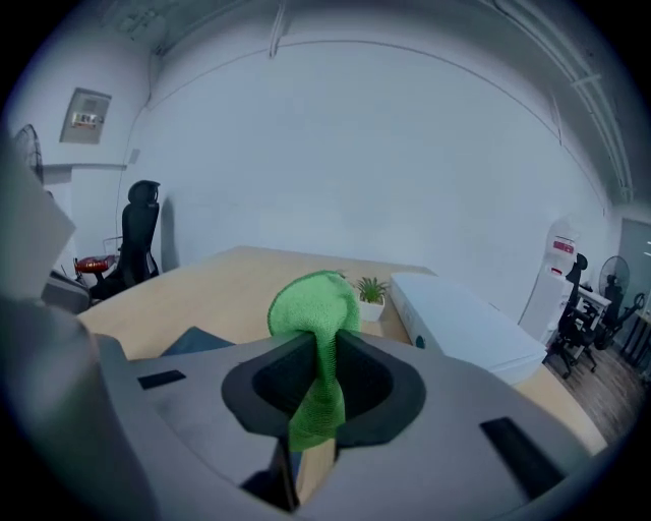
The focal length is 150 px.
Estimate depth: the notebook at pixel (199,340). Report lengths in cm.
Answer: Looks like 17.2 centimeters.
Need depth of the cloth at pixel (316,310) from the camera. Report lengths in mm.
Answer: 108 millimeters from the camera.
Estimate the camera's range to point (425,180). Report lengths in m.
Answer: About 0.686 meters.
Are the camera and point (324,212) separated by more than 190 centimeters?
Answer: No.
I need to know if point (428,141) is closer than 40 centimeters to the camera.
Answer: No.
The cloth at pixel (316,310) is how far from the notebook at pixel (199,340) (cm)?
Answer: Best guess: 21.1 centimeters.
